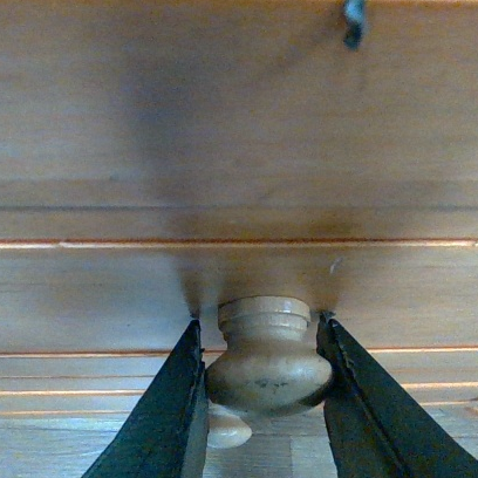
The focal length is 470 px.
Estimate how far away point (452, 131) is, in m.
0.046
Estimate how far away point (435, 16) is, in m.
0.035
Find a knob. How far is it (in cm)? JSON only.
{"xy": [268, 361], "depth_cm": 7.6}
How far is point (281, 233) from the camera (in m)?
0.063
